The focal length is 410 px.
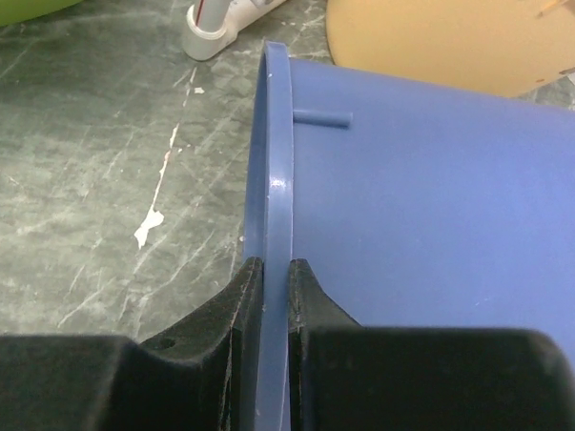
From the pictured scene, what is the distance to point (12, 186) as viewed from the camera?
0.316 m

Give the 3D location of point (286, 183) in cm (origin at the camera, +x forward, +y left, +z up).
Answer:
(14.7, 0.0, 1.1)

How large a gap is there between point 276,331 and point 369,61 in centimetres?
32.0

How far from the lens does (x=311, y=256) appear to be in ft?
0.489

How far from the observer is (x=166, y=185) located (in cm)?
35.9

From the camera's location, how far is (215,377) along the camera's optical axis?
62mm

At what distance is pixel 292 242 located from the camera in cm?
14.4

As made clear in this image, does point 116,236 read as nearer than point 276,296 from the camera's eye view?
No

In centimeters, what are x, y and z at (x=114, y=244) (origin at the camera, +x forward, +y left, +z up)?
(33.7, 14.0, -2.4)

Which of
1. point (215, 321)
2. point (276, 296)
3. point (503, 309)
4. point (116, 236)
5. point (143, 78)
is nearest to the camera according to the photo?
point (215, 321)

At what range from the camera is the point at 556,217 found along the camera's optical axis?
0.170m

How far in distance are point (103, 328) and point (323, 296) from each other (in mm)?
277

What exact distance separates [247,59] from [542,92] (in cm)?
42.8

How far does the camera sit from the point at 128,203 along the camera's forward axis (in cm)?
34.5

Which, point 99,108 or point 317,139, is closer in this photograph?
point 317,139

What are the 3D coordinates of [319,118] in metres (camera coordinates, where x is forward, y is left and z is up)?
(0.166, -0.013, 0.039)

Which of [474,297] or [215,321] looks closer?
[215,321]

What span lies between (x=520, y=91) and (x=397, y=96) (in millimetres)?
229

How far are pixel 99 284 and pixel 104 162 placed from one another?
100 mm

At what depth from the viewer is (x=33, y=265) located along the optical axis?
314 mm

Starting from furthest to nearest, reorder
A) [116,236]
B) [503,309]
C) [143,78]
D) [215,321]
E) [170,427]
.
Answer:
[143,78], [116,236], [503,309], [215,321], [170,427]

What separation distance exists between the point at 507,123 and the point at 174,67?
292 millimetres

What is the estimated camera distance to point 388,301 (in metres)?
0.154
